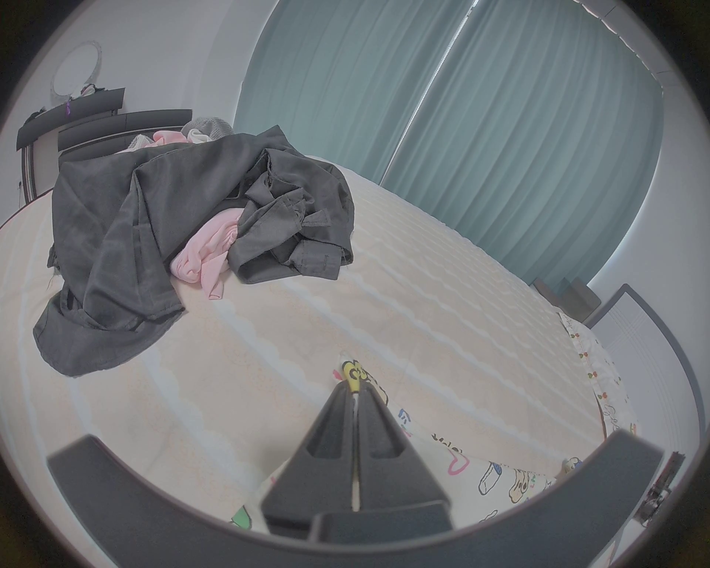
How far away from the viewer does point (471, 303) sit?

About 35.3 centimetres.

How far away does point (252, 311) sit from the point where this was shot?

About 16.9 centimetres.

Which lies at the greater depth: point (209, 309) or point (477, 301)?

Point (477, 301).

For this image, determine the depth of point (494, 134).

About 76.1 centimetres.

